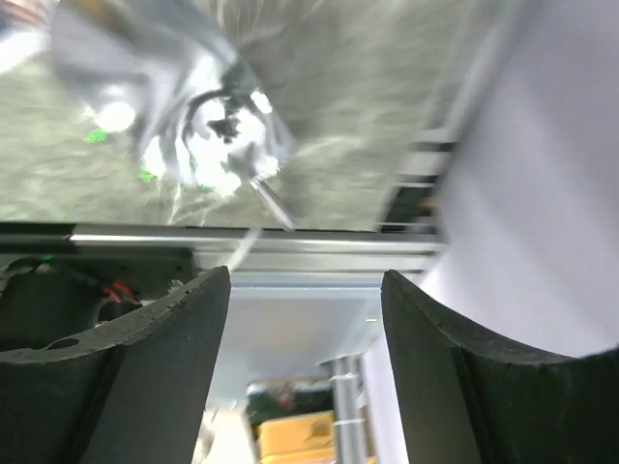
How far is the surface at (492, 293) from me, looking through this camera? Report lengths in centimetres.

23.7 centimetres.

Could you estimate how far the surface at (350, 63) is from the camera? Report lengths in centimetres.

About 17.2 centimetres.

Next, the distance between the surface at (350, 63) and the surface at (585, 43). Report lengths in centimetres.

Best guess: 10.0 centimetres.

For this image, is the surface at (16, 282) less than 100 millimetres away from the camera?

no

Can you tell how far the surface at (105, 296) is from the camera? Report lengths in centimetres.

The depth is 30.0 centimetres.

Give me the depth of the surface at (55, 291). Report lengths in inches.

The surface at (55, 291) sits about 10.1 inches away.

